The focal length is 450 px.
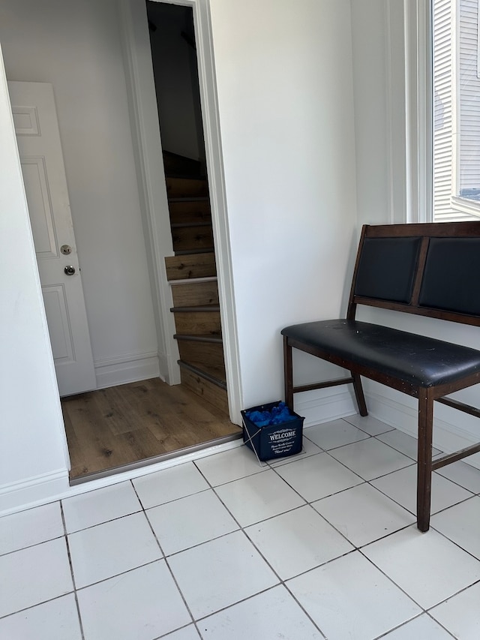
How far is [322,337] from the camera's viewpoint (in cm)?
200

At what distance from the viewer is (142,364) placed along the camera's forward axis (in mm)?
3244

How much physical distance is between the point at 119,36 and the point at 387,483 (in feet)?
9.95

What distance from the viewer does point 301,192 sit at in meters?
2.23

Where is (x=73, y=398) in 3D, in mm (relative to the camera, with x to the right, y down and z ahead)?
(-1082, 511, 2949)

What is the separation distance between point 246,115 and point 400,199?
800mm

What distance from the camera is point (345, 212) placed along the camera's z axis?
235cm

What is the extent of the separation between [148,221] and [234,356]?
1.22 m

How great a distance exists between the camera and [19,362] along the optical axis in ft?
5.88

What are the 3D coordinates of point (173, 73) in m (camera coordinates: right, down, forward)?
(-0.53, -1.98, 3.65)

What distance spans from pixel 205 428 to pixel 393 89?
183cm

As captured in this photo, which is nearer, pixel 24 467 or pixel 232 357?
pixel 24 467

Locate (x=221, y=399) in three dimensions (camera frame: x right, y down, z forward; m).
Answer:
(-0.10, 0.44, 2.53)

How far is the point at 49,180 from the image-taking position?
2764 millimetres

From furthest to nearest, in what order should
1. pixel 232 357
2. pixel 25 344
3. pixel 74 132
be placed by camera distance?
pixel 74 132
pixel 232 357
pixel 25 344

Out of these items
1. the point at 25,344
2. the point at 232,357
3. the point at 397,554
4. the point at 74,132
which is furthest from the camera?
the point at 74,132

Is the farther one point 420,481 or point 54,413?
point 54,413

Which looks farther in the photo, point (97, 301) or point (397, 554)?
point (97, 301)

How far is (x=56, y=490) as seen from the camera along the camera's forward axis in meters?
1.90

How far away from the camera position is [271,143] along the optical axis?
2.13 meters

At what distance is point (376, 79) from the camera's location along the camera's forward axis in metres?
2.12

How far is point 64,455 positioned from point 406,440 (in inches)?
61.6

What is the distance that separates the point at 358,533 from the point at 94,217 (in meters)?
2.43
